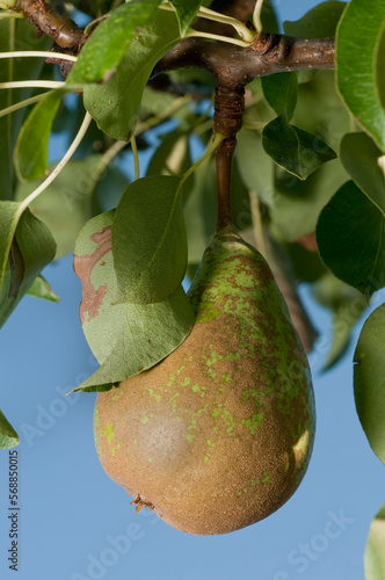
Q1. Is the spot at pixel (318,16) in front of the thick branch at (249,58), as seen from the camera?
A1. no

Q2. How much distance separates the camera from the spot at pixel (160,327)? A rough figure will do.
A2. The spot at pixel (160,327) sits about 37 cm away.

Q3. By how much does the camera's distance to the pear stem at (229,144) exceed its distance to the spot at pixel (354,94)? A rough figure will do.
A3. Just about 12 cm.

Q4. What's the depth of the green leaf at (123,320) in this frame? A rough figure will do.
A4. 37 cm.

